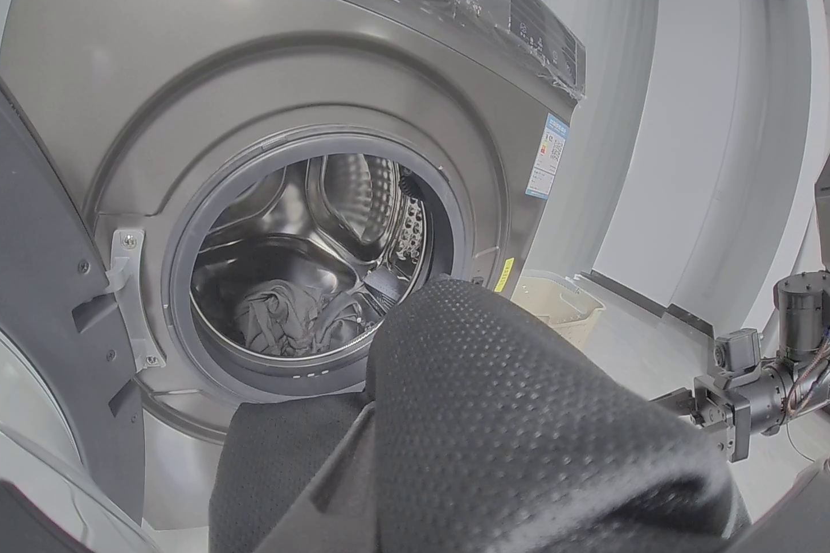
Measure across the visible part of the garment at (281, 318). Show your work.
Real size ≈ 20.3 cm
Endpoints: (234, 318), (362, 318)
Size in the image = 362 - 234 = 128 px
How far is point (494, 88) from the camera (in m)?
0.271
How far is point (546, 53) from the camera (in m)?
0.280
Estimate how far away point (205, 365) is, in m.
0.237
